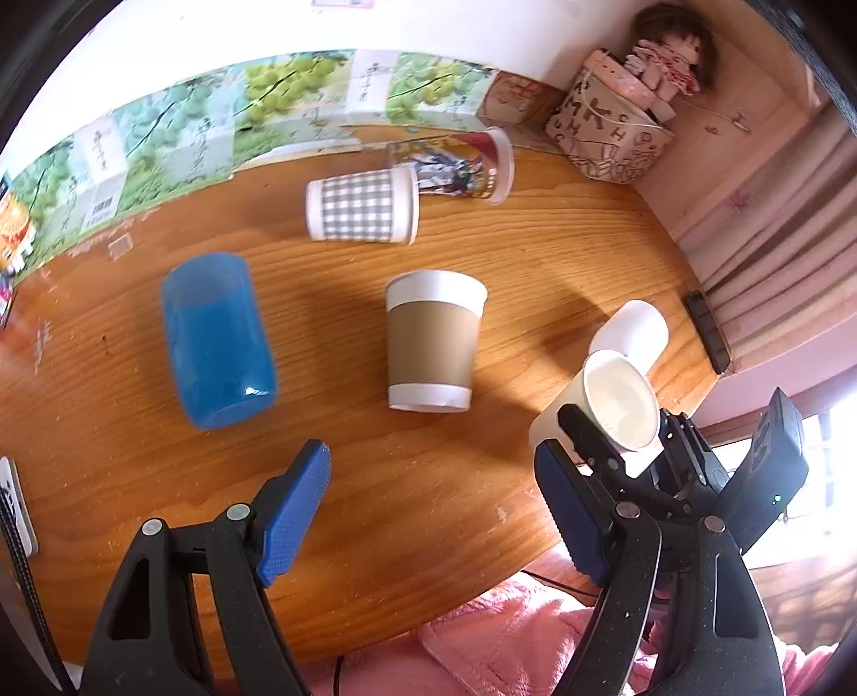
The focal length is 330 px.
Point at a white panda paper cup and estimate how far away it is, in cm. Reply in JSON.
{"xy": [367, 206], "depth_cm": 22.6}
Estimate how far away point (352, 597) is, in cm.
17.5
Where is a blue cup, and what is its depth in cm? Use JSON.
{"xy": [224, 373], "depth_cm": 15.8}
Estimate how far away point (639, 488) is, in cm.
14.0
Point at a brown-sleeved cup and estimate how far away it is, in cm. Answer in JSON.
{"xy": [433, 308], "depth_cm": 19.7}
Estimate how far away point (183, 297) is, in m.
0.16
